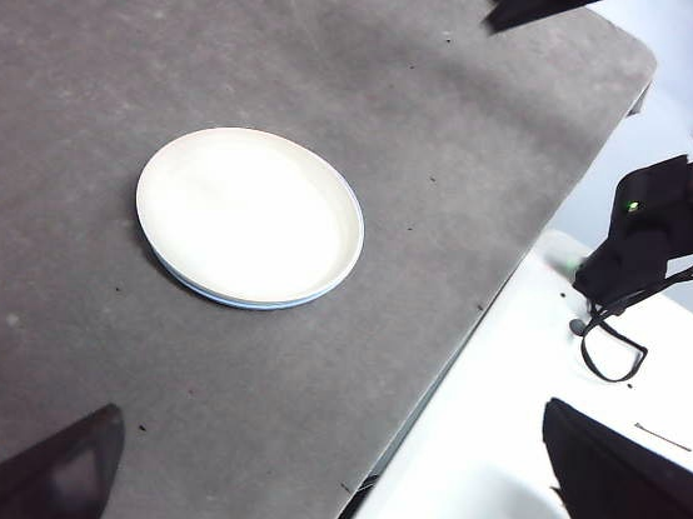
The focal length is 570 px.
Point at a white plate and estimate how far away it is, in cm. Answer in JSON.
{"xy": [249, 218], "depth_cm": 53.6}
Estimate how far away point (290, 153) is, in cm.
57.6
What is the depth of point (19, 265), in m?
0.469
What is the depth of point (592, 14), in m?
0.898
